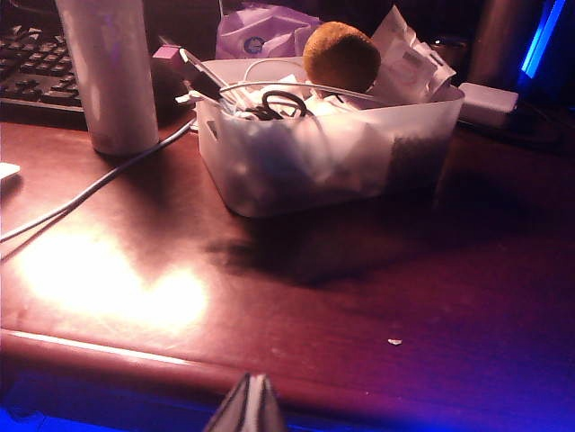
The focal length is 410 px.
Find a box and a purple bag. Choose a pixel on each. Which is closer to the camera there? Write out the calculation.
Box: pixel (274, 166), depth ≈ 31.1 cm
Purple bag: pixel (260, 31), depth ≈ 53.7 cm
Depths: 31.1 < 53.7
Closer to the camera: box
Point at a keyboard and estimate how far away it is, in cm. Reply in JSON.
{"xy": [37, 69], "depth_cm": 48.9}
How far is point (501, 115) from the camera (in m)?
0.506
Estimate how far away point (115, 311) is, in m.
0.250
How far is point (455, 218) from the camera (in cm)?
35.4
